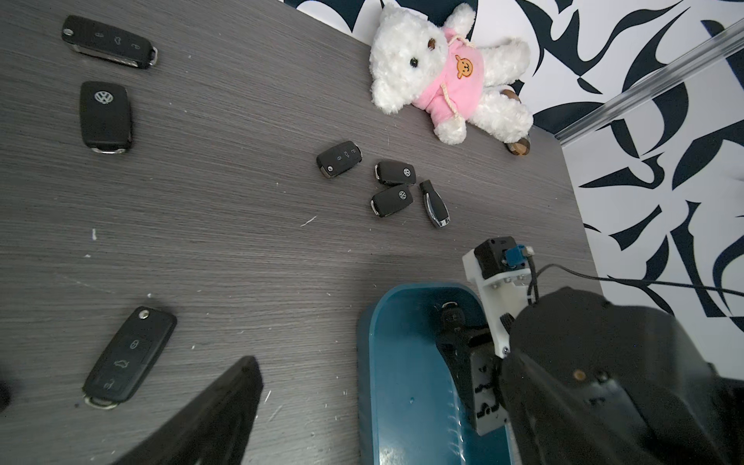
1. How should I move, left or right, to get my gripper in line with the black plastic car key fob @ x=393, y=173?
right
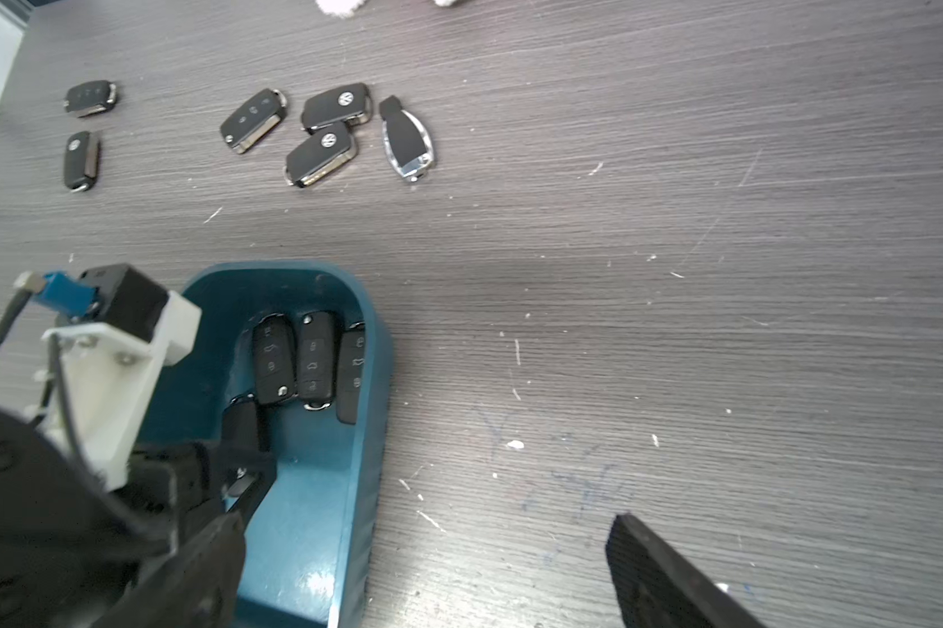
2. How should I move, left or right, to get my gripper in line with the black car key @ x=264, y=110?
left
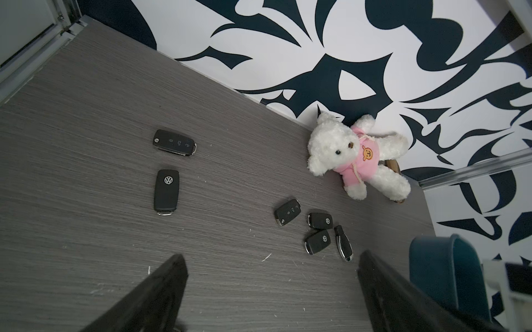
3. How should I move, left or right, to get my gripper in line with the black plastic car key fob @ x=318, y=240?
right
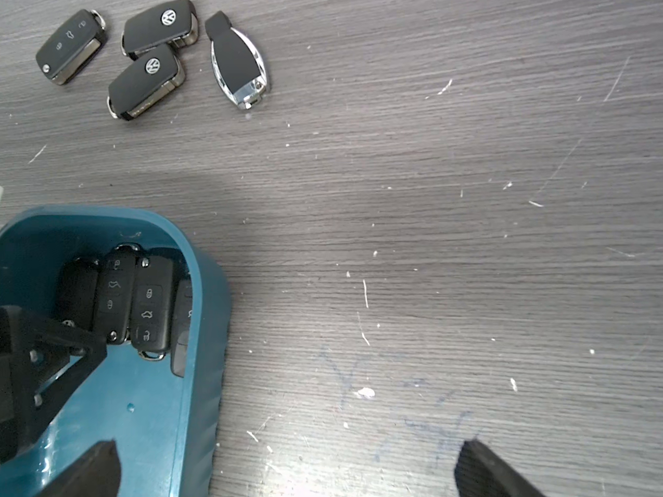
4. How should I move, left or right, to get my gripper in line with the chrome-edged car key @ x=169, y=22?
left
